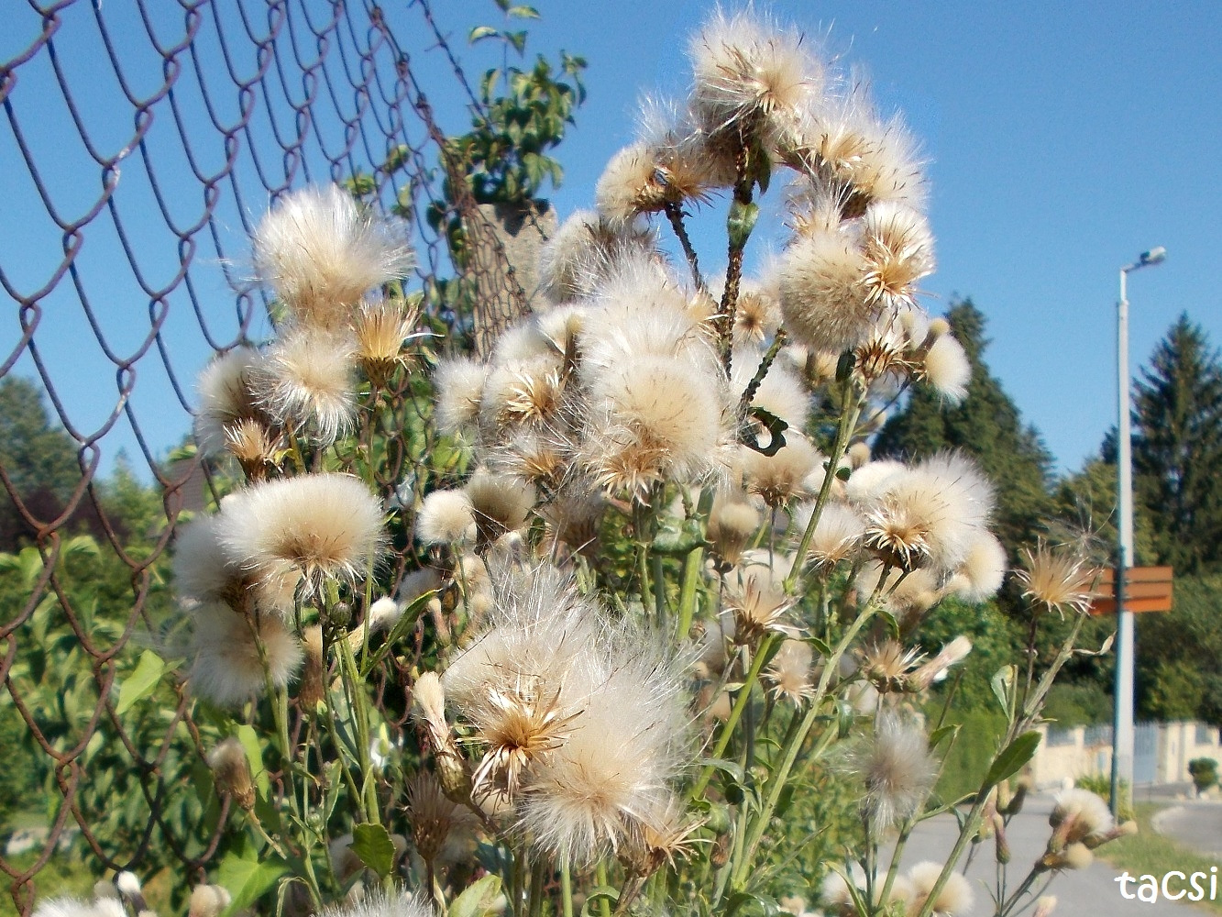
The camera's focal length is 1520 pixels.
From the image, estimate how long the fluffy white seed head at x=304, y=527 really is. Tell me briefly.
I'd guess 2.8 centimeters.
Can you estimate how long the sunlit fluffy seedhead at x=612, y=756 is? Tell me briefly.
Around 3.8 centimeters, longest side.
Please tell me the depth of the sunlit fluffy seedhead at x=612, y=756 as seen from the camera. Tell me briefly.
Somewhere near 24.3 centimeters.
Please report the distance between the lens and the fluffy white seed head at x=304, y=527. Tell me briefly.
The camera is 26.1 centimeters from the fluffy white seed head at x=304, y=527.
